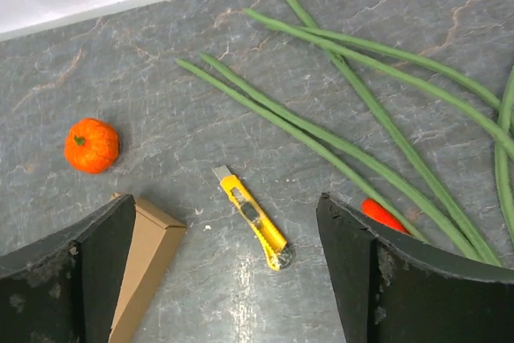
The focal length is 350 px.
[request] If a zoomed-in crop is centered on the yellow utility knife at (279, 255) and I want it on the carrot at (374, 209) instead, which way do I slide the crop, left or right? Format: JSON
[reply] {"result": "right"}
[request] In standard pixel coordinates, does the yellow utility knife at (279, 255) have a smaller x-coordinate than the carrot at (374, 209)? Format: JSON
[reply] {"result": "yes"}
